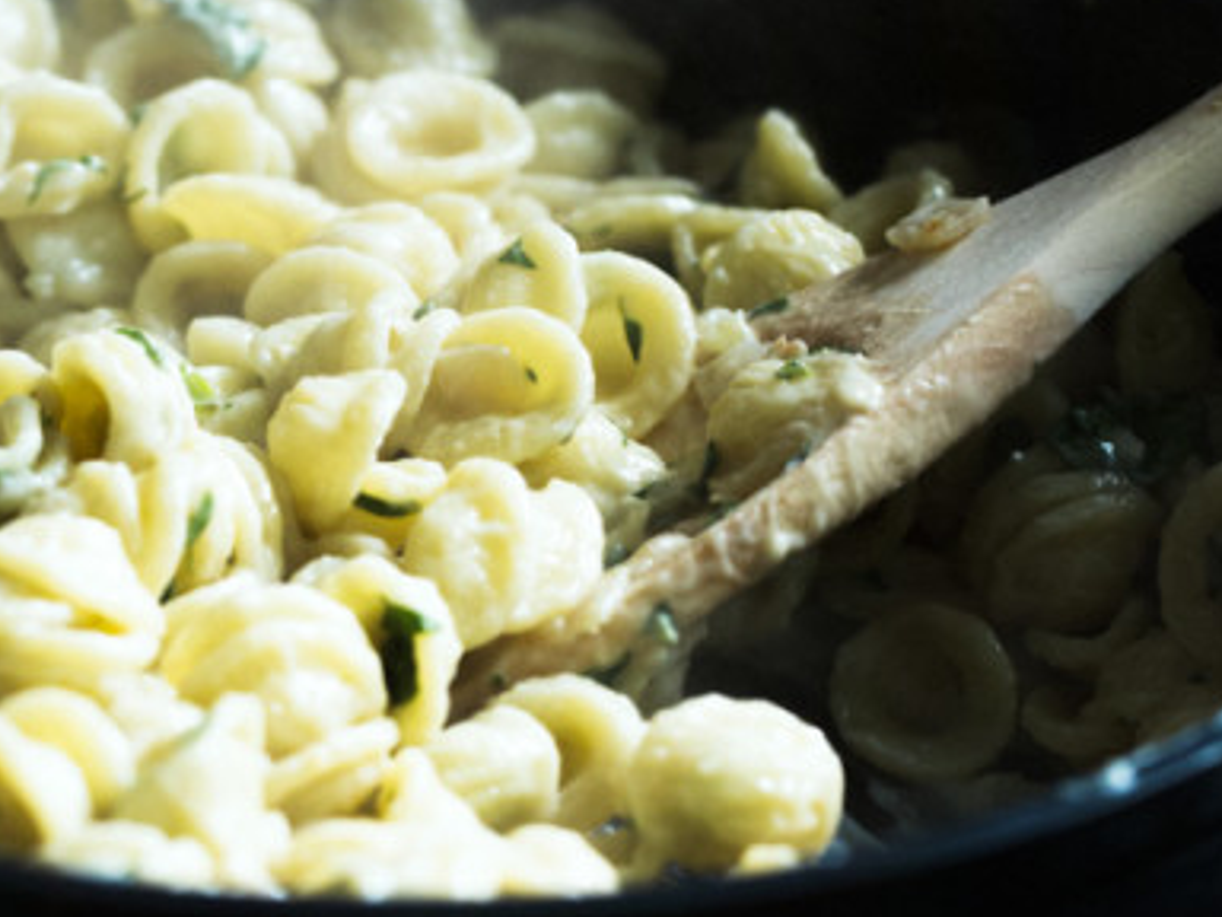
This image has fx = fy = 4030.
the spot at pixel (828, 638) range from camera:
0.489 m
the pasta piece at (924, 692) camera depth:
0.478 m
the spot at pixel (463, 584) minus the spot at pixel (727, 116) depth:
-0.123 m
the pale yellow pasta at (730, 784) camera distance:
0.422 m
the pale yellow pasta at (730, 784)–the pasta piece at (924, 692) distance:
0.063 m
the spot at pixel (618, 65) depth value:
0.567 m
